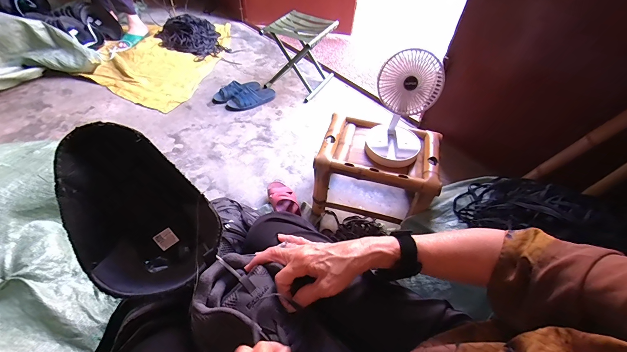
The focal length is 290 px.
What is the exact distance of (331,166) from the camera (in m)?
0.83

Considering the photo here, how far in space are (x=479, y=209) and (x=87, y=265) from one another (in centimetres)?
84.2

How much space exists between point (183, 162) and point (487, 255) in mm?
1102

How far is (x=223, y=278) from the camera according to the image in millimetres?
392

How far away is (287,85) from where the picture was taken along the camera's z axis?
5.109 feet

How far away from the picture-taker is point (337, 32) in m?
2.01

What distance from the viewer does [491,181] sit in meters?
0.87

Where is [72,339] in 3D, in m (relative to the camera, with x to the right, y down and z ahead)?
(-0.478, 0.326, 0.569)

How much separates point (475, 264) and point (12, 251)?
0.91m

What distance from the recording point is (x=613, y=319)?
0.793 ft

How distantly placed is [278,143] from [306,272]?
0.95 m

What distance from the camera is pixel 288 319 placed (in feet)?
1.17

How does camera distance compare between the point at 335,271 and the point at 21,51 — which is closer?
the point at 335,271

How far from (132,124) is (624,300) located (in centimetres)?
155.4

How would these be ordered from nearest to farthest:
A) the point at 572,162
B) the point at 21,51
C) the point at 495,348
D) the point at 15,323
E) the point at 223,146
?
the point at 495,348, the point at 15,323, the point at 572,162, the point at 223,146, the point at 21,51

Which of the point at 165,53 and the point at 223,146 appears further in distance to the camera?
the point at 165,53

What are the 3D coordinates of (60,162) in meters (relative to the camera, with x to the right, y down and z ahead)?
(-0.289, -0.015, 0.326)

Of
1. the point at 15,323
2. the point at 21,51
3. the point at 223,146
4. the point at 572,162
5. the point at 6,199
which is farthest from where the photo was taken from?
the point at 21,51

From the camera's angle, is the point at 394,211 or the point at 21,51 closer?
the point at 394,211

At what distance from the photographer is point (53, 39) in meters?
1.45

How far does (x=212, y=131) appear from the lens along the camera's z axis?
1.29 metres

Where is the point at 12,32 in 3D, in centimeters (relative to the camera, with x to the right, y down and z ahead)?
(-145.3, -69.4, 138.1)

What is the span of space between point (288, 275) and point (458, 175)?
3.479 ft
